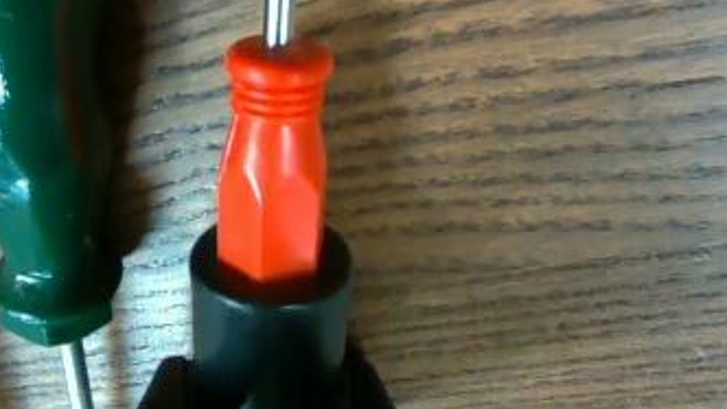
I wonder if the surface at 121,248 is further away from the camera than the surface at 239,329.
Answer: Yes
I wonder if the surface at 165,289 is further away from the camera than the surface at 406,12.
Answer: Yes
Can you tell how far the surface at 509,143 is from the camera in m?
Answer: Somewhere near 0.080 meters.
How far would I have to move to get from the surface at 121,248 to the surface at 239,329 in a straight line in m?
Answer: Approximately 0.029 meters.
